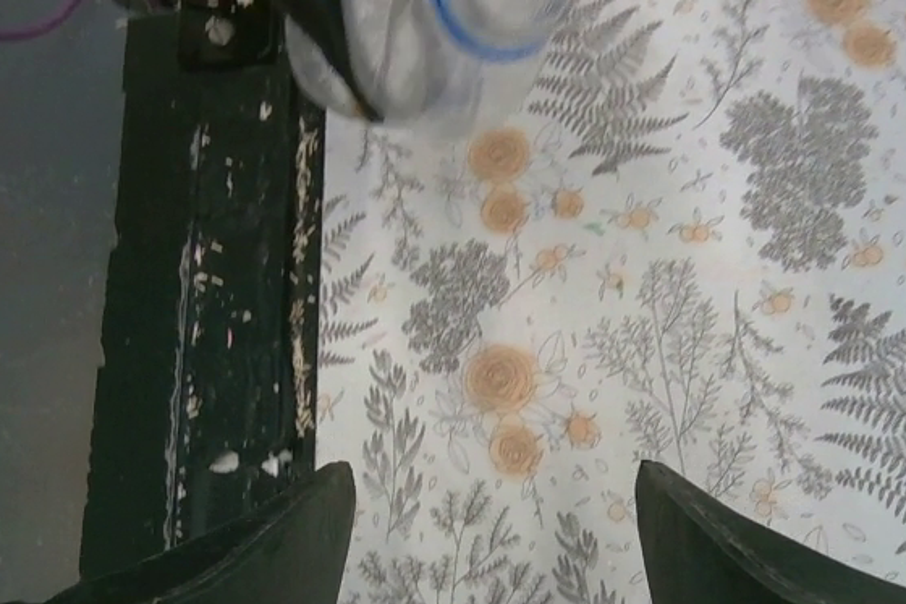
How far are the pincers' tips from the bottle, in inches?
4.3
